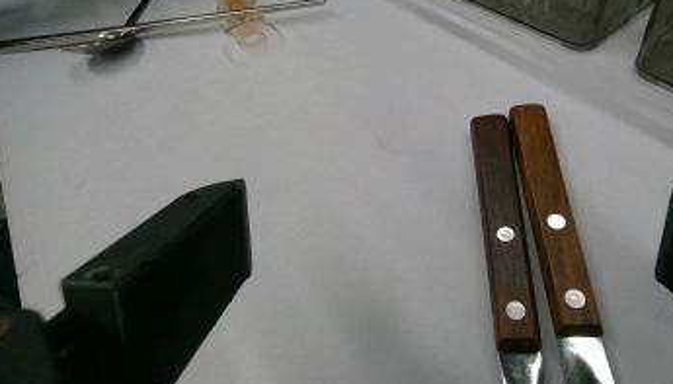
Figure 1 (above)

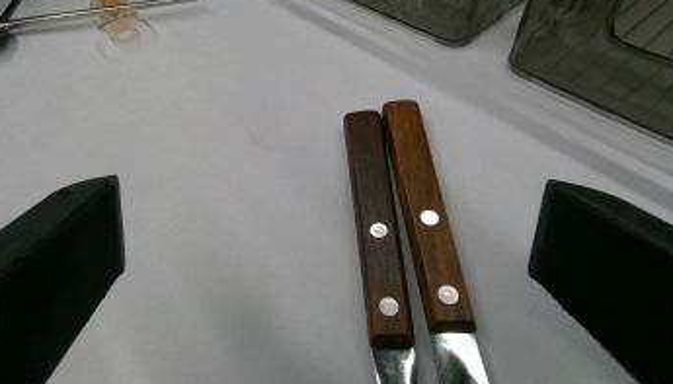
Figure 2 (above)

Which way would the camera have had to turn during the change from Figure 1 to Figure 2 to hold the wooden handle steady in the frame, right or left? left
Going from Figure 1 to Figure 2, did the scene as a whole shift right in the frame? no
